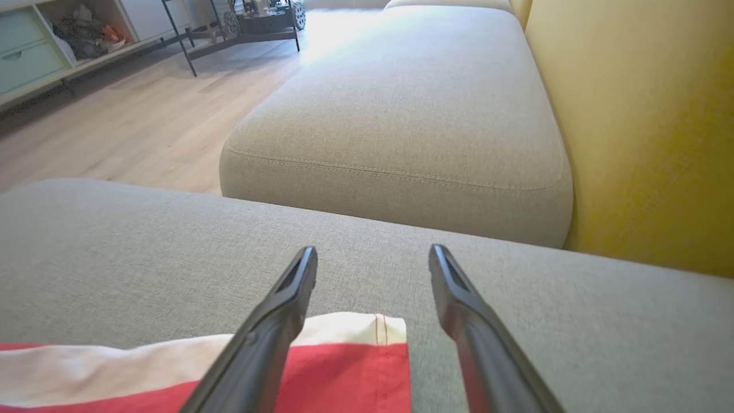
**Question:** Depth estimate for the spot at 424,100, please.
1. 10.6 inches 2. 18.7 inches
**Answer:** 2

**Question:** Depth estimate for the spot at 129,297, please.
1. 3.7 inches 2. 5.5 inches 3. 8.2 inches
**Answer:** 3

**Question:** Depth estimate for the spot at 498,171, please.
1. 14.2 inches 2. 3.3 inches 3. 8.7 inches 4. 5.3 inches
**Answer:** 1

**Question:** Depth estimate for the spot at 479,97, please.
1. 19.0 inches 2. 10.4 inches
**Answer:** 1

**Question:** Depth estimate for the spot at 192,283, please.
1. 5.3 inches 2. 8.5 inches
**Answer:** 2

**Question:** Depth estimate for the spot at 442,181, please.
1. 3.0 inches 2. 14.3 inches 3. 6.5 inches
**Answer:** 2

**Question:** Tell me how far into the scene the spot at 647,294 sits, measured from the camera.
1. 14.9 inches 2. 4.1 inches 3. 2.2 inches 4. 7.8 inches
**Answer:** 4

